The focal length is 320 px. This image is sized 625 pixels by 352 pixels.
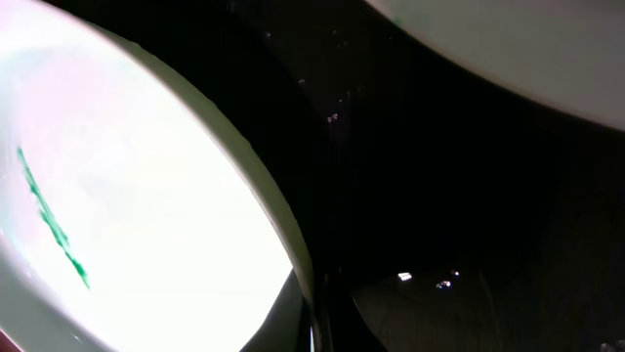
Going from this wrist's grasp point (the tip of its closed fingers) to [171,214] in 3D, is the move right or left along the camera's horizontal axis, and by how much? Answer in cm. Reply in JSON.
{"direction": "left", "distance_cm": 4.9}

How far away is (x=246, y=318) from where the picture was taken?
0.118 m

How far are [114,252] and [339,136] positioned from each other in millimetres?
113

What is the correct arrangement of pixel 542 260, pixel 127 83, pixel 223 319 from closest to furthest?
pixel 542 260
pixel 127 83
pixel 223 319

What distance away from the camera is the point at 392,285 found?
0.304 ft

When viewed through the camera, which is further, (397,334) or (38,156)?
(38,156)

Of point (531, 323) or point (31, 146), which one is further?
point (31, 146)

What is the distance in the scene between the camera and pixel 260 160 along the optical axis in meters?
0.093

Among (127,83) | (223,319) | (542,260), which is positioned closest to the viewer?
(542,260)

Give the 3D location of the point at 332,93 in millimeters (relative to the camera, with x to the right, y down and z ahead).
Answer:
(6, -20, 77)

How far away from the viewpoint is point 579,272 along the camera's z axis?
0.074 metres

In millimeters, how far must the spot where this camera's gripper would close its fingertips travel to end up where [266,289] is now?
21

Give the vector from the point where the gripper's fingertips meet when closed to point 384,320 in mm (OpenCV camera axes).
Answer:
(23, 11, 4)

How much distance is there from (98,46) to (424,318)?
128mm

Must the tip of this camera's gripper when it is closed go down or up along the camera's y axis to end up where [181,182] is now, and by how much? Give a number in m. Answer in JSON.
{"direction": "up", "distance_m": 0.032}

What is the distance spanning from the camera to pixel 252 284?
0.363 feet

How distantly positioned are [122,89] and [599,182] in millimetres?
126

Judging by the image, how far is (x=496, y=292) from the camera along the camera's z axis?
83 mm

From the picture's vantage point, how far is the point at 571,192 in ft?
0.222

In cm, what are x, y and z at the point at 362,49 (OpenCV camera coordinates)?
(1.2, -2.8, 7.1)

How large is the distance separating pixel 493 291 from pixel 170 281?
115 mm

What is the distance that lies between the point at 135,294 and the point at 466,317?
0.438 ft

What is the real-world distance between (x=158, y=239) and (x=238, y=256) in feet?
0.113

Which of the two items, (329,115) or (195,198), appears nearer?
(329,115)

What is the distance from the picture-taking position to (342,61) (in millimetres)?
74

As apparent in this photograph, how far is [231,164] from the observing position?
3.72 inches

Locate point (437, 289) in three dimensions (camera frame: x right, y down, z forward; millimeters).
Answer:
(36, 32, 88)
